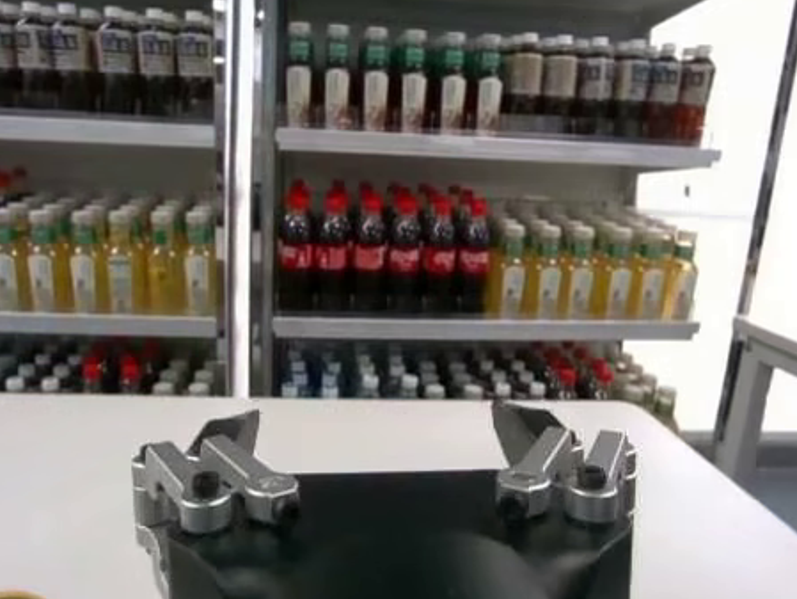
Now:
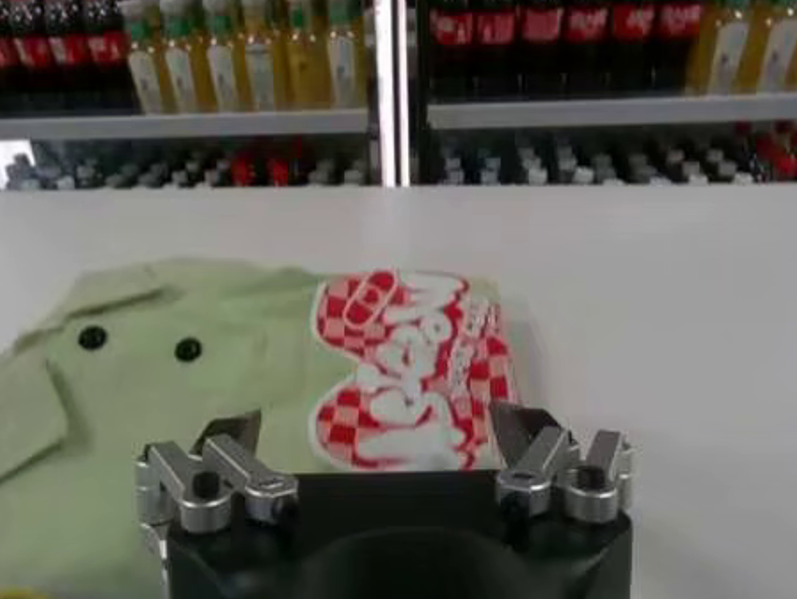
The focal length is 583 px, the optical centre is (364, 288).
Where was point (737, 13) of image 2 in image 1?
[515, 259]
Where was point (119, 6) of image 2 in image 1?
out of view
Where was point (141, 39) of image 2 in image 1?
[5, 243]
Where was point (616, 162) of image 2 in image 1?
[439, 369]
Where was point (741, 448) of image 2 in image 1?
out of view
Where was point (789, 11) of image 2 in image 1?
[551, 261]
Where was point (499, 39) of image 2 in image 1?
[334, 266]
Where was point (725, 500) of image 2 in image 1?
out of view
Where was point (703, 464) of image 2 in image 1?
out of view
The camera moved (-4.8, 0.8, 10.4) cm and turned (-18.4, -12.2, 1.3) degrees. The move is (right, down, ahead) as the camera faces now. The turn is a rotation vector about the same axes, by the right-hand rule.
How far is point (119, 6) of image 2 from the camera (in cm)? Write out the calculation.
In image 1: out of view, so can't triangulate
Depth by eye: about 100.3 cm
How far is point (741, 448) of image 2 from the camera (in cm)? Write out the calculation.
In image 1: out of view, so can't triangulate
Depth by eye: about 25.9 cm
